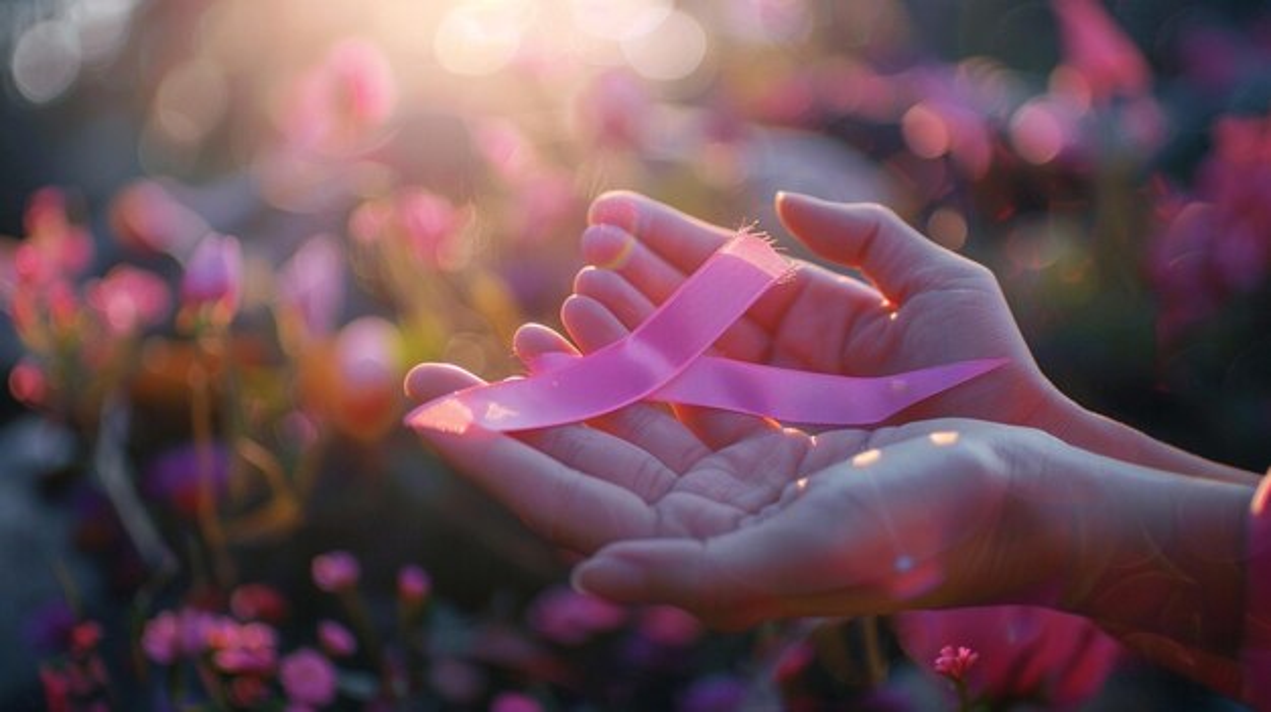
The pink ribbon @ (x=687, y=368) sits 508 mm from the camera.
